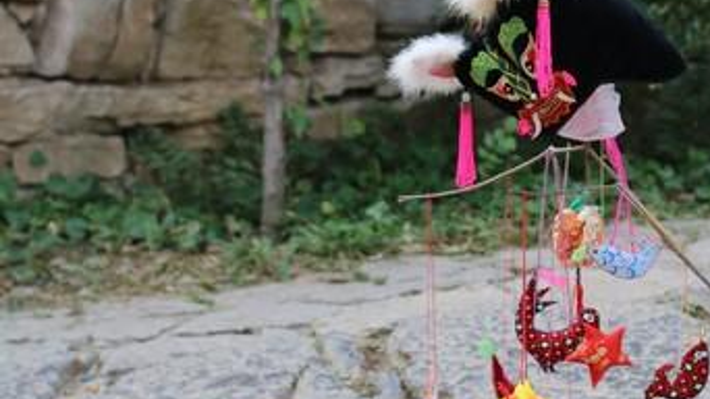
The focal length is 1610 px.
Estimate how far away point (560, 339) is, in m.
2.076
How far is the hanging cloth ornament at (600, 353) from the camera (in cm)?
210.0
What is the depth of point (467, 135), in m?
2.021
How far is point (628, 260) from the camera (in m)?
2.059
